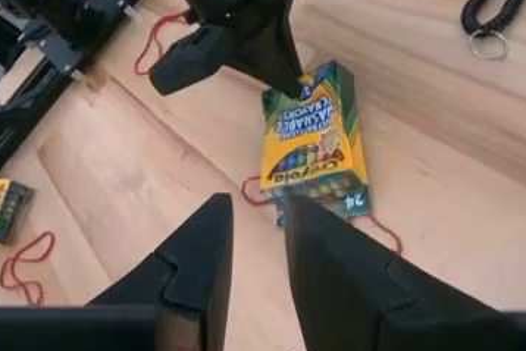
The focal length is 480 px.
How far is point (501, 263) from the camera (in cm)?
26.5
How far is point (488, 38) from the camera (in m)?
0.333
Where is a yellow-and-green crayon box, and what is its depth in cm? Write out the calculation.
Location: (315, 169)
Edges: (265, 149), (361, 137)
Span in pixels = √((361 - 265)² + (149 - 137)²) = 97 px
Physical span ≈ 6.9 cm
Depth = focal length × physical span / span in pixels = 480 × 6.9 / 97 = 34.1 cm
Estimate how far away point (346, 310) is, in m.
0.066
